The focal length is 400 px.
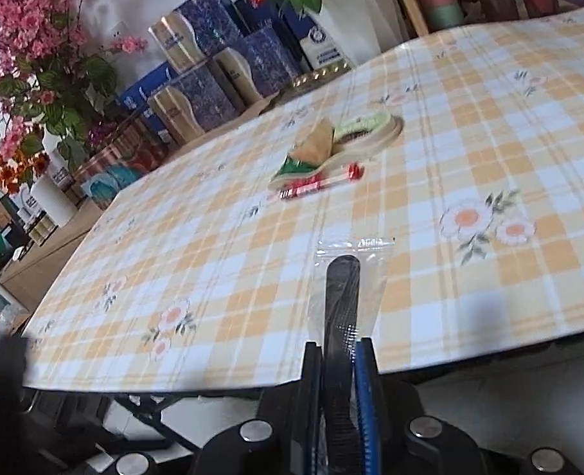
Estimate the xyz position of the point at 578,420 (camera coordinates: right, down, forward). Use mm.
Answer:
(458, 296, 466)

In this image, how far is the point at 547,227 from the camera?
20.9 centimetres

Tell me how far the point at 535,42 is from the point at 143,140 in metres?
0.920

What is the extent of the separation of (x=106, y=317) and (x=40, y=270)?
1162 mm

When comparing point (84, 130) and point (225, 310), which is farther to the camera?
point (84, 130)

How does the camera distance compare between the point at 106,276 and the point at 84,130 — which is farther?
the point at 84,130

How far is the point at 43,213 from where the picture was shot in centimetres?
131.5

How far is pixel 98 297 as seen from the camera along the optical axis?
491 mm

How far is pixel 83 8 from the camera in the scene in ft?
3.280

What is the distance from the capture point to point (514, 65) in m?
0.392

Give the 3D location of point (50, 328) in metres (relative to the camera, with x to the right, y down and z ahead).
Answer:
(-0.380, 0.133, 0.523)

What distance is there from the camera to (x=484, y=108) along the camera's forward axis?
0.354 metres

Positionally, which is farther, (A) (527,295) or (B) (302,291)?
(B) (302,291)

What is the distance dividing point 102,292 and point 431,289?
43.6 cm

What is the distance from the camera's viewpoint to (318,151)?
0.385 m

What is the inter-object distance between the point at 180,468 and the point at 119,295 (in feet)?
1.409

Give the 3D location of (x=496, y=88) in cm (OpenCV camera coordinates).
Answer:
(22.1, -16.9, 37.4)

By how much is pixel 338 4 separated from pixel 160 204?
448mm

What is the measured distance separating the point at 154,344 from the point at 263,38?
2.467ft

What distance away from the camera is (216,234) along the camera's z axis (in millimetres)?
430

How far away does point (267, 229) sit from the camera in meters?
0.380

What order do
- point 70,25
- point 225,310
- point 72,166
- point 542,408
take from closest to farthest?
point 225,310 < point 542,408 < point 70,25 < point 72,166

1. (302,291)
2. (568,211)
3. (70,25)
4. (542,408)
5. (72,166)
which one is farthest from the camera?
(72,166)
